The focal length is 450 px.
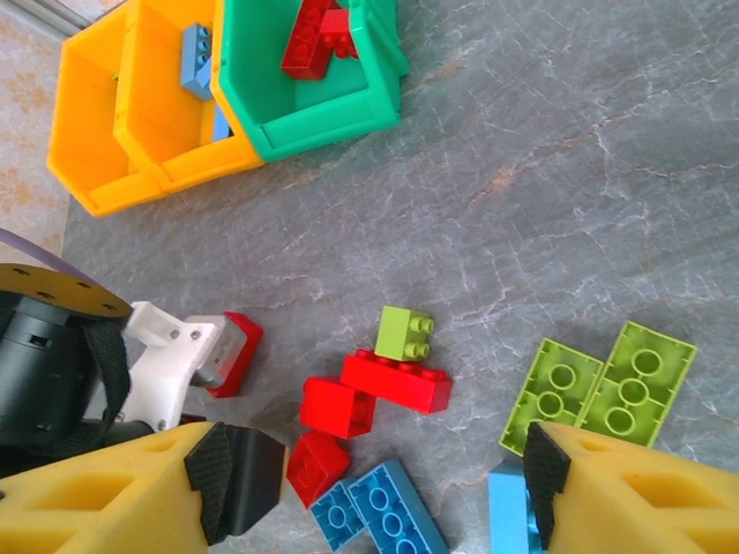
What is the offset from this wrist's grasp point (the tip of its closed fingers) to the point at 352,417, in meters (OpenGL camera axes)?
(-0.014, -0.057, -0.195)

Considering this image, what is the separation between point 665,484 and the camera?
69mm

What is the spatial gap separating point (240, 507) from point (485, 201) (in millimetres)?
242

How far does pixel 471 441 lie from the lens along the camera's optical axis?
0.276 m

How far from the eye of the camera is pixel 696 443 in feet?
0.728

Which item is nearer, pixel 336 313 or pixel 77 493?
pixel 77 493

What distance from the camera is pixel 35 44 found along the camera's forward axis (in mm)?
626

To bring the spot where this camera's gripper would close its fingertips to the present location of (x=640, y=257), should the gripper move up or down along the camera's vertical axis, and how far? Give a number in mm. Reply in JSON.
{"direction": "up", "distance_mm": 44}

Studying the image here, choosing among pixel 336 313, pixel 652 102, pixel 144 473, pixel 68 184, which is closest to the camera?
pixel 144 473

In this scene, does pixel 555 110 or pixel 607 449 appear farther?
pixel 555 110

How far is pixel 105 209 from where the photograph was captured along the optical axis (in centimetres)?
46.5

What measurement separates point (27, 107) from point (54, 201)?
0.422ft

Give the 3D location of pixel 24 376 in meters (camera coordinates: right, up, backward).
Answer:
(-0.137, -0.041, -0.176)

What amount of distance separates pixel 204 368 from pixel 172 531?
0.751ft

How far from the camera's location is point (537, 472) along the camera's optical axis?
3.45 inches

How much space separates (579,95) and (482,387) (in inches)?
7.53

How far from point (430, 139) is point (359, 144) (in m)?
0.060

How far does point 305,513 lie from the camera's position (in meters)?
0.325

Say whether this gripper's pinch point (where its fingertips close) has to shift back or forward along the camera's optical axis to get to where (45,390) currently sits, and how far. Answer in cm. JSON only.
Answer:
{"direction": "forward", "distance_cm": 8.7}

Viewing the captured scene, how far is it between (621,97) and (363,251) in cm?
19.3

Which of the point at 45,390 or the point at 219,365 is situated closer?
the point at 45,390

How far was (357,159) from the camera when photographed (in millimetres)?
355

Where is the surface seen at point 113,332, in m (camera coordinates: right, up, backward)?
(-0.115, -0.026, -0.198)

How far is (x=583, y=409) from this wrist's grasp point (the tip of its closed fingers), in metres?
0.174

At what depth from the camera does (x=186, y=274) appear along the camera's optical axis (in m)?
0.433

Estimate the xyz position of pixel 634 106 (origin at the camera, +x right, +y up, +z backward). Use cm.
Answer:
(15.3, 9.8, -26.2)

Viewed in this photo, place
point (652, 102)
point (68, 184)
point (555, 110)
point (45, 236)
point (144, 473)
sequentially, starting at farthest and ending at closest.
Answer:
point (45, 236), point (68, 184), point (555, 110), point (652, 102), point (144, 473)
